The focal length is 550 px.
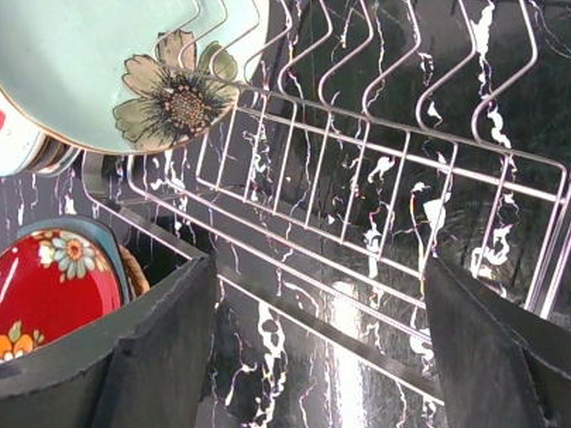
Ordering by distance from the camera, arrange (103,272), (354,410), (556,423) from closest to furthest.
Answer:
(556,423)
(354,410)
(103,272)

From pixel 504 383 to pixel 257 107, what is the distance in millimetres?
369

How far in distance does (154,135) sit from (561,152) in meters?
0.255

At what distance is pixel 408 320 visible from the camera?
13.31 inches

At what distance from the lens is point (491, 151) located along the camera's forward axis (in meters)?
0.304

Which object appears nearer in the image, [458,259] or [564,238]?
[564,238]

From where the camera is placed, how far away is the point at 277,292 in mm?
414

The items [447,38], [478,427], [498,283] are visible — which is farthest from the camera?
[447,38]

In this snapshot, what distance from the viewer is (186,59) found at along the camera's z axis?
0.385 metres

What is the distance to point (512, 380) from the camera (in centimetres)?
7.9

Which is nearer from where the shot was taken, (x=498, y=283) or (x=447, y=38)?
(x=498, y=283)

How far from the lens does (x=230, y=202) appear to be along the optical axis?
450mm

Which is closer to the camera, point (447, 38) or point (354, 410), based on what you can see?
point (447, 38)

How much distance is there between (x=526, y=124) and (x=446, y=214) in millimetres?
69

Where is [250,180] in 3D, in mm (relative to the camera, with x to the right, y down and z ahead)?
(-27, -26, 435)

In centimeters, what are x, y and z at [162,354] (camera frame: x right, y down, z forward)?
(-2.2, 2.5, 10.2)

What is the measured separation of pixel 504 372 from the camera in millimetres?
83

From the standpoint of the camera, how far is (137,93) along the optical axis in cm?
37.0

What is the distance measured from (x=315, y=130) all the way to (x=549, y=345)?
293 mm

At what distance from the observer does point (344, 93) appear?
0.375m

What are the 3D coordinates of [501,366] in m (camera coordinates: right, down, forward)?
(0.034, 0.024, 0.084)

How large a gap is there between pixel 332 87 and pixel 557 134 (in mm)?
158

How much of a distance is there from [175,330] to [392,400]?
268mm
